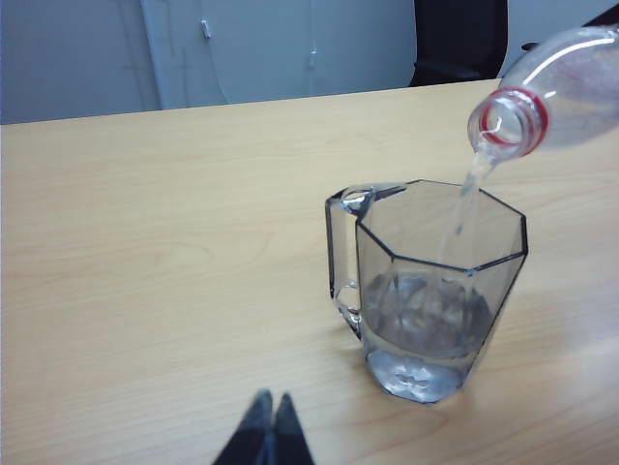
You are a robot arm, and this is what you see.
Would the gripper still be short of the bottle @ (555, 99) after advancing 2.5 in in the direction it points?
yes
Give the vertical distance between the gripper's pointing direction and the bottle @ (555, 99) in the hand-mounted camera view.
up by 1.5 in
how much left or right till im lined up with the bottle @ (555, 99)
right by 4.4 in
